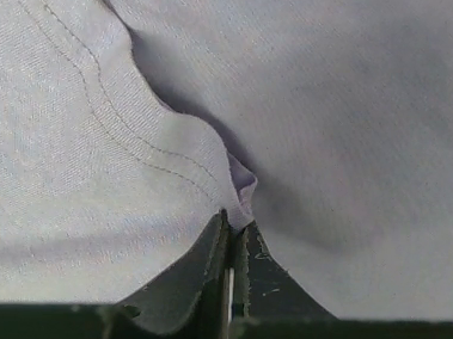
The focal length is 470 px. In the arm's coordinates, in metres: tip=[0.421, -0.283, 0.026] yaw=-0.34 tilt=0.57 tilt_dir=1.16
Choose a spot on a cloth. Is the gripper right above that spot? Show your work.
Cloth: at (409, 51)
Going straight down, the gripper lands at: (236, 214)
Error right in the picture: about 0.052 m
Error up in the picture: about 0.054 m
Picture right, in the arm's axes = (cos(yaw), sin(yaw)) = (cos(-0.34), sin(-0.34)) = (0.943, -0.333)
Picture up, in the arm's axes = (-sin(yaw), cos(yaw)) = (0.333, 0.943)
Move = error right * picture right + error up * picture up = 0.052 * (0.943, -0.333) + 0.054 * (0.333, 0.943) = (0.067, 0.034) m
Goal = tip + move = (0.421, -0.283) + (0.067, 0.034) = (0.488, -0.249) m
Length of the move = sqrt(0.067^2 + 0.034^2) = 0.075 m
Lined up (within 0.02 m)? 0.075 >= 0.02, so no
